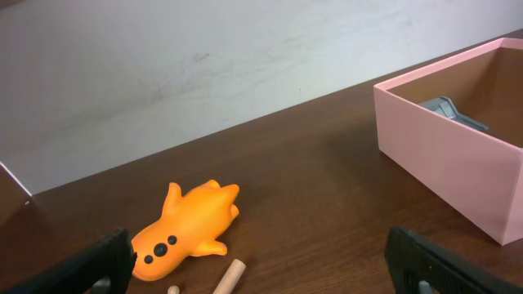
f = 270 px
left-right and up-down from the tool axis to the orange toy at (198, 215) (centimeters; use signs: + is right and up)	(-7.3, -13.5)
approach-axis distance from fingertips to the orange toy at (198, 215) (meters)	0.172
